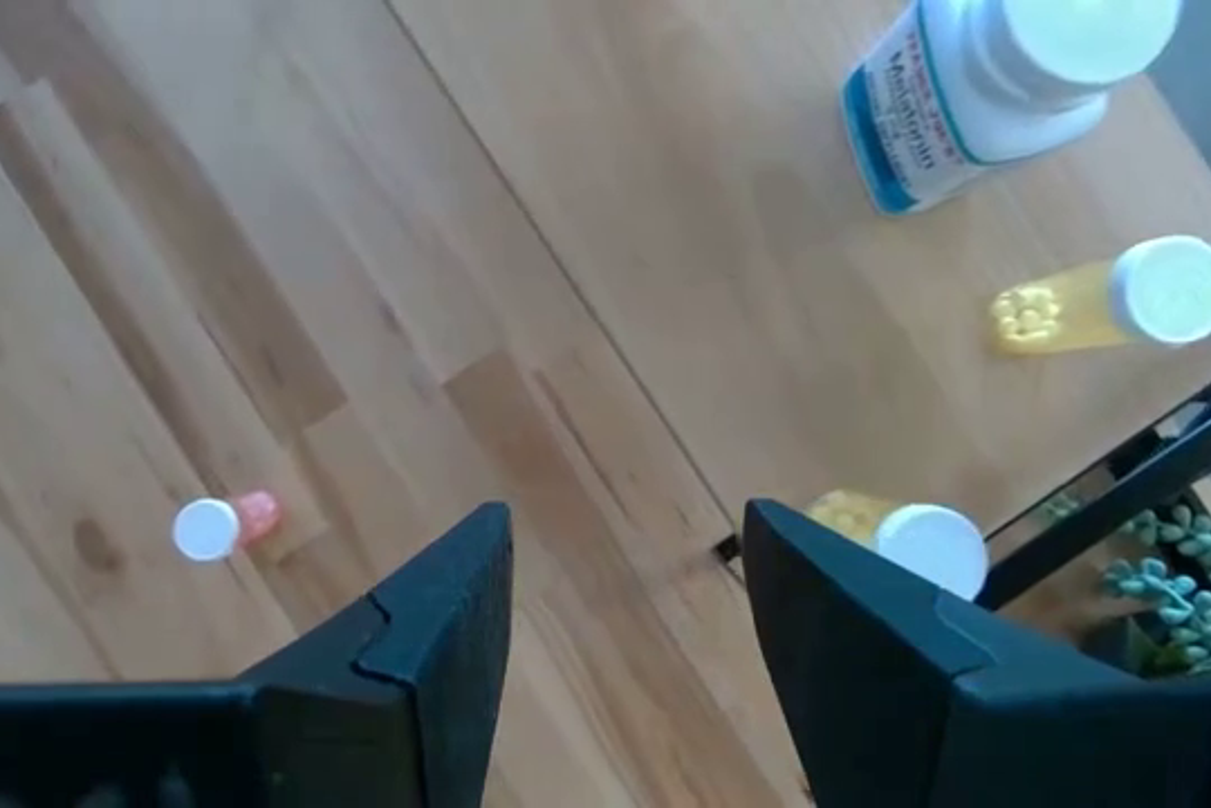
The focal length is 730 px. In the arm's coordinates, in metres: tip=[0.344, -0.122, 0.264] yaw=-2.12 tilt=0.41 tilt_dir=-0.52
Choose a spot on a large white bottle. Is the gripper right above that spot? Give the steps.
Large white bottle: pixel (983, 81)
Going straight down, the gripper lands at: (596, 469)
Offset right in the picture ≈ 0.084 m
Offset up in the picture ≈ 0.096 m
Picture right, in the arm's axes = (cos(yaw), sin(yaw)) = (cos(-2.12), sin(-2.12)) = (-0.522, -0.853)
Picture up, in the arm's axes = (-sin(yaw), cos(yaw)) = (0.853, -0.522)
Move = offset right × picture right + offset up × picture up = 0.084 × (-0.522, -0.853) + 0.096 × (0.853, -0.522) = (0.038, -0.122) m
Goal = tip + move = (0.344, -0.122) + (0.038, -0.122) = (0.382, -0.244) m
Distance to move = √(0.038² + (-0.122)²) = 0.128 m
Lined up (within 0.02 m)? 0.128 ≥ 0.02, so no
